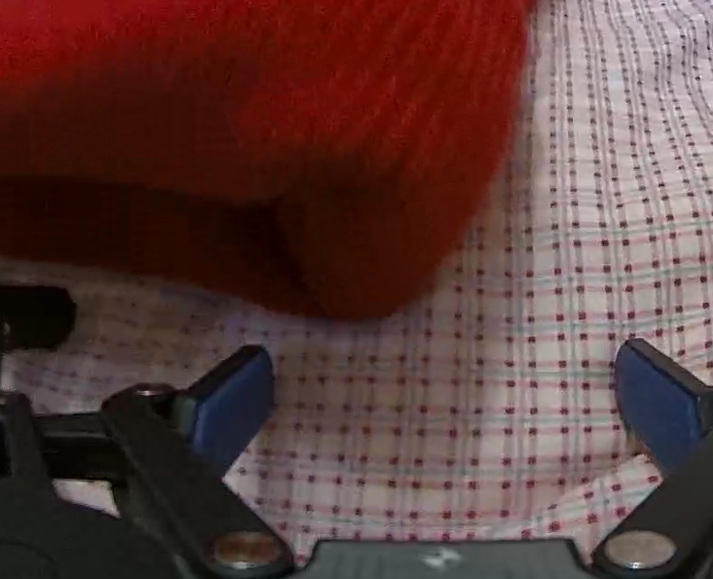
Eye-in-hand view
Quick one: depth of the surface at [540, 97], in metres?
The surface at [540, 97] sits about 0.206 metres away.
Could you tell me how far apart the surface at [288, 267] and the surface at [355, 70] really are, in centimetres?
Roughly 5.5 centimetres in a straight line.
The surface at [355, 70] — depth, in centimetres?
Its depth is about 12.6 centimetres.
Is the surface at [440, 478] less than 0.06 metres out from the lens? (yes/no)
No
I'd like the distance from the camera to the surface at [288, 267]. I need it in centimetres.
16.4 centimetres from the camera.
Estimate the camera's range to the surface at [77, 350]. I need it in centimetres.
19.2 centimetres.
